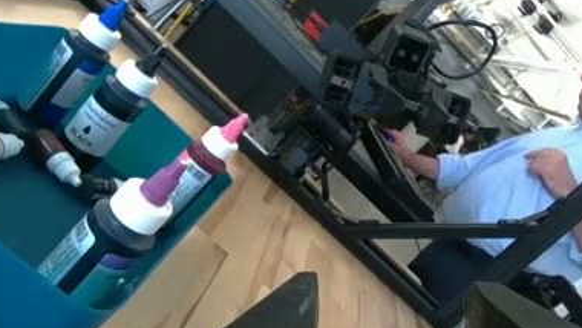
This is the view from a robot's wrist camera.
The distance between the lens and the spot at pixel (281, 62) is 920 mm.
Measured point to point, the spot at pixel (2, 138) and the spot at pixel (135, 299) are 129 mm apart.
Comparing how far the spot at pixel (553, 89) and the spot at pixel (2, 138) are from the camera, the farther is the spot at pixel (553, 89).
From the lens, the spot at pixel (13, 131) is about 350 mm away.
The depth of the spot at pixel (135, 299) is 337 mm.
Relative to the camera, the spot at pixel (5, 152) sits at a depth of 332 mm.
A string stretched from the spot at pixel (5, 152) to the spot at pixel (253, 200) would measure 301 mm.
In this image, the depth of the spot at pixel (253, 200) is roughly 597 mm.
